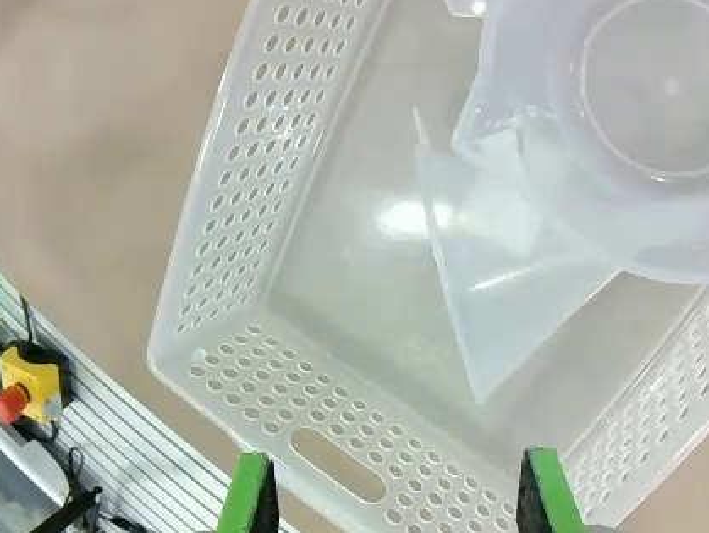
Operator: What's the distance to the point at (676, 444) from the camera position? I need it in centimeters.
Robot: 18.6
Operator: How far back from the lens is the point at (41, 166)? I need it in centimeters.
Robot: 40.5
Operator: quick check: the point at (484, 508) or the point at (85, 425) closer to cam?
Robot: point at (484, 508)
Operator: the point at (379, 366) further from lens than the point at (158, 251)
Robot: No.
